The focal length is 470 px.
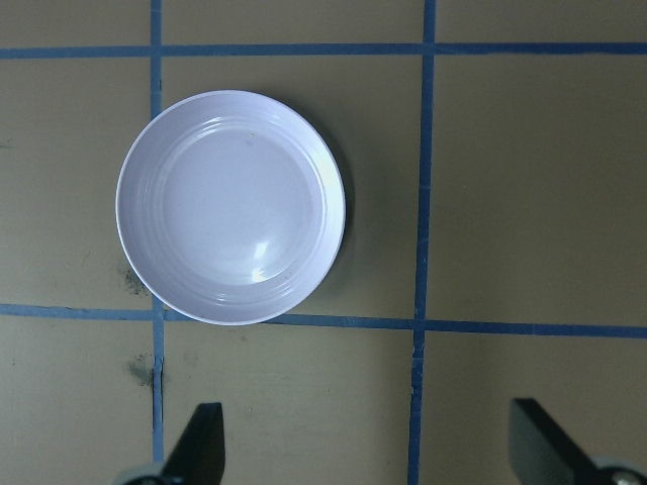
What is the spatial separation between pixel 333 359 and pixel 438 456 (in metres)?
0.13

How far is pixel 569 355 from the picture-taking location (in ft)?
1.34

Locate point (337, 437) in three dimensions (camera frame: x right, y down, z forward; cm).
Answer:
(0.7, 18.3, 43.3)

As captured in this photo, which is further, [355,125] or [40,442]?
[40,442]

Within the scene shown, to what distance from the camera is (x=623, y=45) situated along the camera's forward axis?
38.8cm

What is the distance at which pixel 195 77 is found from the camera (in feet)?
1.38

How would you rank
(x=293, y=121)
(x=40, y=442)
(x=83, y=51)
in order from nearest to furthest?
1. (x=293, y=121)
2. (x=83, y=51)
3. (x=40, y=442)

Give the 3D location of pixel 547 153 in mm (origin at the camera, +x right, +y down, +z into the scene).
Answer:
(187, -74, 399)

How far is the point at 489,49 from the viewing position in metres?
0.40

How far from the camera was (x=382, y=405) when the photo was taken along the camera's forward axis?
0.43m

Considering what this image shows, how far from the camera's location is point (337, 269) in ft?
1.38

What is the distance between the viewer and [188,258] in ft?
1.41

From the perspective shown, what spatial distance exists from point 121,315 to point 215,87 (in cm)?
23.1

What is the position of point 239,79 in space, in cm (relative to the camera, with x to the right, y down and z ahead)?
(-8.0, -14.3, 41.7)

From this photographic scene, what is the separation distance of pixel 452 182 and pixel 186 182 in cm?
23.7

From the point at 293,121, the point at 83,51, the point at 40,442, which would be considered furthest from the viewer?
the point at 40,442

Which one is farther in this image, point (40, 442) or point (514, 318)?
point (40, 442)

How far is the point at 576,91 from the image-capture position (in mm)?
394

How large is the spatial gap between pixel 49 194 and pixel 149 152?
11.6cm

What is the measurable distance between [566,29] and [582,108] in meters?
0.07

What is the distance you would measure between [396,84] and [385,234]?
131 millimetres

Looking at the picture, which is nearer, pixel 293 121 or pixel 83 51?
pixel 293 121

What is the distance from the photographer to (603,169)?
1.300 ft
